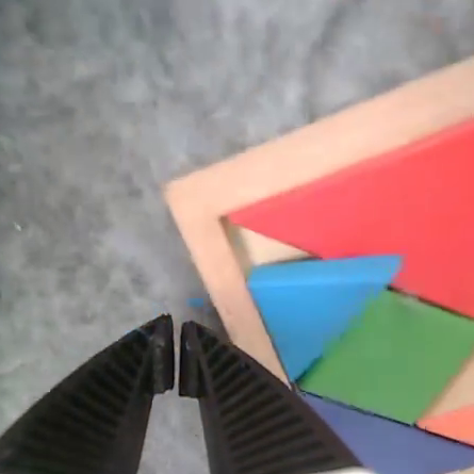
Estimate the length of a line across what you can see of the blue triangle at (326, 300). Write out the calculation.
Physical size ~ 2.1 cm
Edge pixels: (286, 262), (350, 322)
Apparent size = sqrt((350 - 286)**2 + (322 - 262)**2) = 88 px
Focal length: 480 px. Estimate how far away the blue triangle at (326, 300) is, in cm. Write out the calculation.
Distance = focal length * physical size / apparent size = 480 * 2.1 / 88 = 11.5 cm
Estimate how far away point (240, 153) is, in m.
0.111
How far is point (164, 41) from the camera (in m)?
0.101
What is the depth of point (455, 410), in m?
0.131
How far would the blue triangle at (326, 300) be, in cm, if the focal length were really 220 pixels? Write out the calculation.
Distance = focal length * physical size / apparent size = 220 * 2.1 / 88 = 5.2 cm
